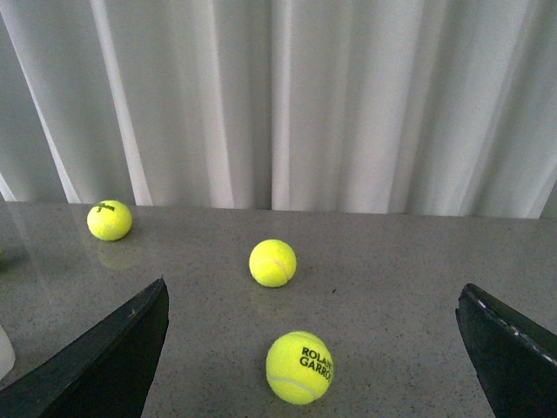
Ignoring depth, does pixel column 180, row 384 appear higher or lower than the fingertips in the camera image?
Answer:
Lower
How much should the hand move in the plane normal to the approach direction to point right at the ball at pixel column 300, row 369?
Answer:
Right: 0.5 in, then down: 8.6 in
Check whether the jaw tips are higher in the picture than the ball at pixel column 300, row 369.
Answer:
Yep
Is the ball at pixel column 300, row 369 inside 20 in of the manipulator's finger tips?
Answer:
Yep
